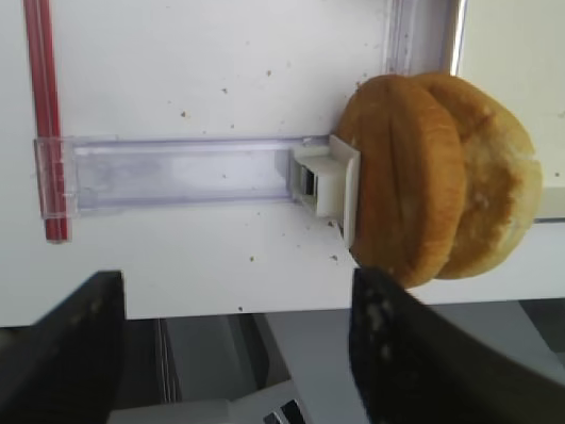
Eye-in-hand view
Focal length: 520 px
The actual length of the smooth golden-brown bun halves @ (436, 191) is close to 8.2 cm.
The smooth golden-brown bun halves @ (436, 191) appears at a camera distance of 17.9 cm.
